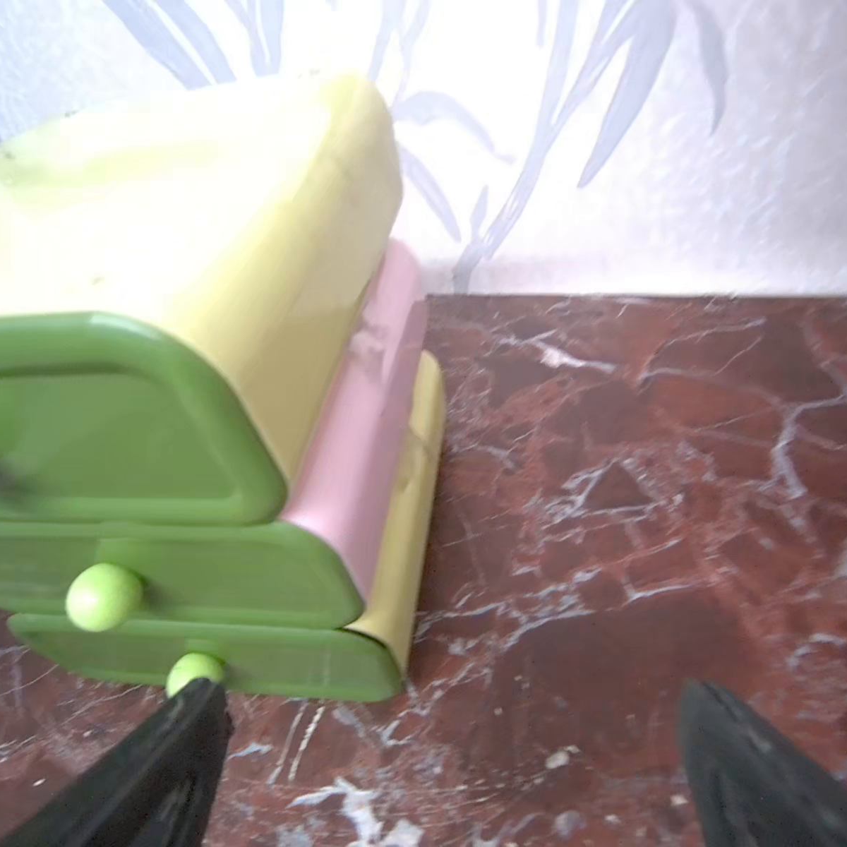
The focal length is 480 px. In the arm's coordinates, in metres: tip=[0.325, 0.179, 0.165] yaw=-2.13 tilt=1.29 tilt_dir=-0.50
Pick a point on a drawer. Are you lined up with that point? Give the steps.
Drawer: pixel (118, 219)
Where the gripper would land if lowered straight down: below the image
Offset right in the image ≈ -0.103 m
Offset up in the image ≈ 0.123 m
Image right, in the arm's axes = (cos(yaw), sin(yaw)) = (cos(-2.13), sin(-2.13)) = (-0.531, -0.848)
Image up, in the arm's axes = (-sin(yaw), cos(yaw)) = (0.848, -0.531)
Move = offset right · image right + offset up · image up = -0.103 · (-0.531, -0.848) + 0.123 · (0.848, -0.531) = (0.159, 0.022) m
Target = tip + move = (0.325, 0.179) + (0.159, 0.022) = (0.484, 0.201) m
Length of the move = √(0.159² + 0.022²) = 0.161 m
Lined up (within 0.02 m)? 0.161 ≥ 0.02, so no
